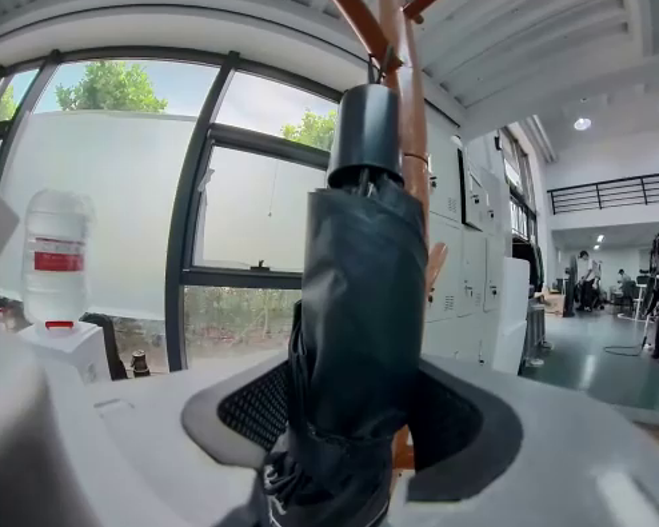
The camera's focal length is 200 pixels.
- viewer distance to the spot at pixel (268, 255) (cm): 117.9
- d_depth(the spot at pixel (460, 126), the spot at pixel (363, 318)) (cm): 146.6
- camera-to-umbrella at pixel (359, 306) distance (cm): 7.8
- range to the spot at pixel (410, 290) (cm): 8.0
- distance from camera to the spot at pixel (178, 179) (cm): 95.6
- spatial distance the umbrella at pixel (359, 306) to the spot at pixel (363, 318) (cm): 0.5
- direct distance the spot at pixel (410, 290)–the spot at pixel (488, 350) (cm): 138.5
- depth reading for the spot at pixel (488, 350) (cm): 96.4
